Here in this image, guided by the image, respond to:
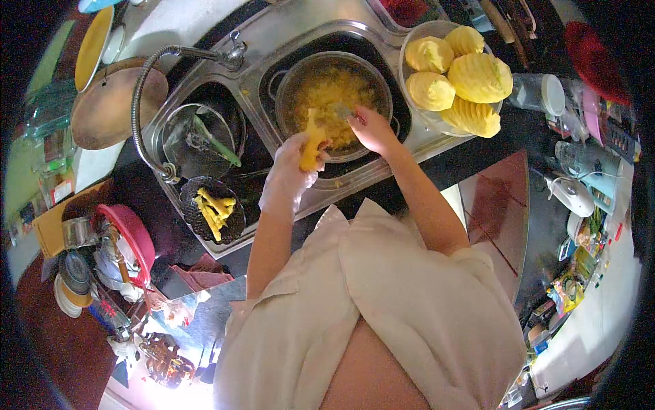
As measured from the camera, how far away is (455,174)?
41.3 cm

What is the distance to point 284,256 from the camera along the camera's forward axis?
393 mm

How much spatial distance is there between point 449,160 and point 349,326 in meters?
0.395

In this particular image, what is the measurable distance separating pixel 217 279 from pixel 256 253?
39.8cm

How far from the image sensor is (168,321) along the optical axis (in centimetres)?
103.3

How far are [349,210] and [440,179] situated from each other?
222mm

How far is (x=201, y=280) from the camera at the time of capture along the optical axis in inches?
25.77

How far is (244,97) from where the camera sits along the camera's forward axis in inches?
15.35

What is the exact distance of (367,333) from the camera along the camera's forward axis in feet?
0.599

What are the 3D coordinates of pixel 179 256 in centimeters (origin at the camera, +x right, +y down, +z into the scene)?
(-54.4, 17.3, 62.6)

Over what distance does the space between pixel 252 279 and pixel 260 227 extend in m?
0.104

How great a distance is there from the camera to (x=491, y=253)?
748 mm

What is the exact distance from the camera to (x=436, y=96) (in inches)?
9.85

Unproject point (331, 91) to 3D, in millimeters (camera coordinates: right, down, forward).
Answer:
(12, -292, 463)

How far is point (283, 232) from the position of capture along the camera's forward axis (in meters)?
0.384

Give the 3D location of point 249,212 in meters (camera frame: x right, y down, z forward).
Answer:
(-0.201, 0.007, 0.521)
